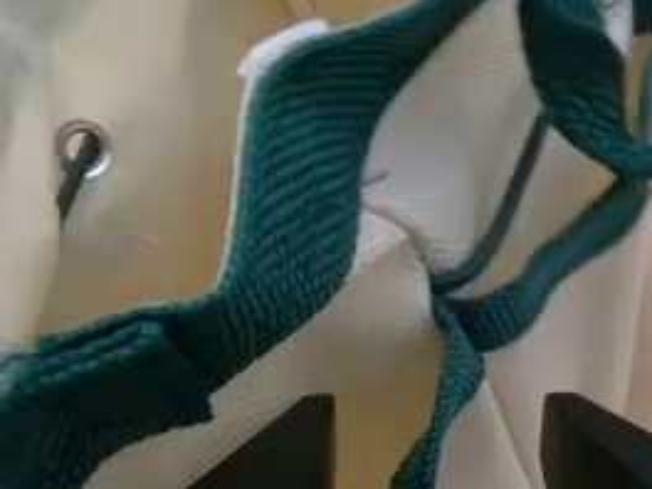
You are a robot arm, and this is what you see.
Q: Depth reading at the spot at pixel x=539, y=129? I need it in inches. Just the number.
A: 4.0
Q: Estimate how far from the lens the spot at pixel x=344, y=191 is. I need it in inches. Just the number.
A: 3.6
Q: dist the spot at pixel x=539, y=129 to the spot at pixel x=344, y=191? I need it in inches. Just the number.
A: 1.1
Q: The spot at pixel x=430, y=416 is how far from the camera? I need it in inches. Just the number.
A: 4.2
Q: dist the spot at pixel x=324, y=317 to the spot at pixel x=354, y=129? I need it in inches. Just the number.
A: 0.9
Q: How far from the camera would you say the spot at pixel x=324, y=317 is? I need it in inches. Just the number.
A: 3.8
Q: Depth reading at the spot at pixel x=495, y=62? I need it in inches. Just the number.
A: 3.8
Q: Depth estimate for the spot at pixel x=354, y=129, please. I need it in inches. Just the number.
A: 3.6
